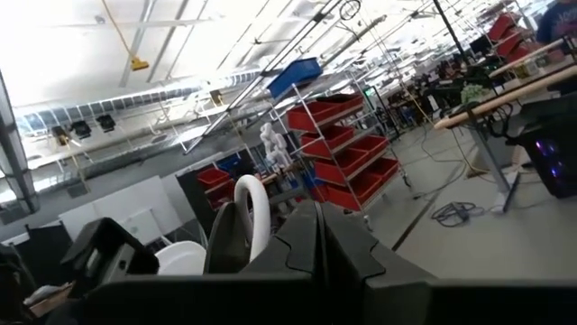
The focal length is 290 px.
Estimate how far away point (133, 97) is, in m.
3.787
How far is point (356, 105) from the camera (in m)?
3.506
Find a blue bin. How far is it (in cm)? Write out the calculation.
Position in the image: (303, 70)
Opposite edges: (268, 89), (317, 63)
Apparent size = sqrt((317 - 268)**2 + (89 - 63)**2) = 55 px
Real size ~ 62.3 cm
Distance = focal length * real size / apparent size = 290 * 62.3 / 55 = 328.5 cm
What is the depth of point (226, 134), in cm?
567.5
